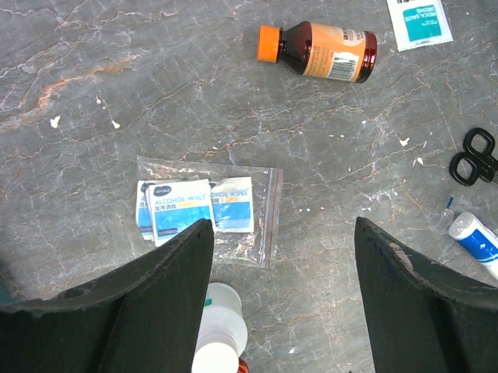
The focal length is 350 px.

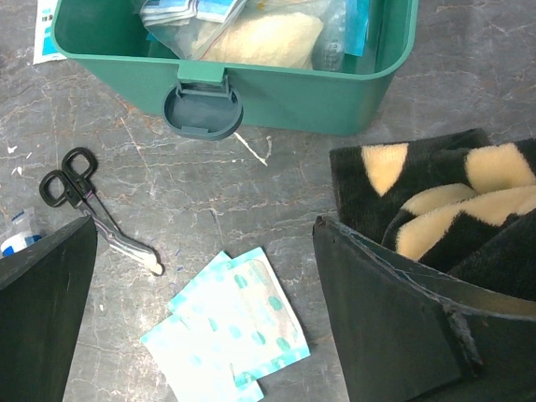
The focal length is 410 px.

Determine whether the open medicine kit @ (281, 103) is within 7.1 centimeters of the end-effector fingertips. no
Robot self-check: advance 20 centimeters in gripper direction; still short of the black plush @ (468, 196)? no
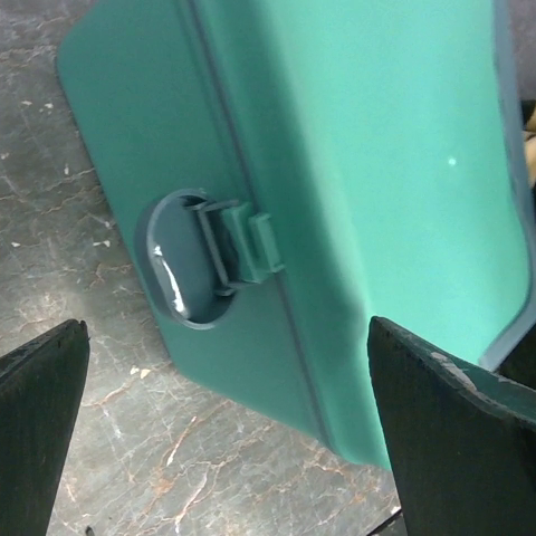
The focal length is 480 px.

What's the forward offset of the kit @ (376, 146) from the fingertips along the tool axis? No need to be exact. approximately 5 centimeters
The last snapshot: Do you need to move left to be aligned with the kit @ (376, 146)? no
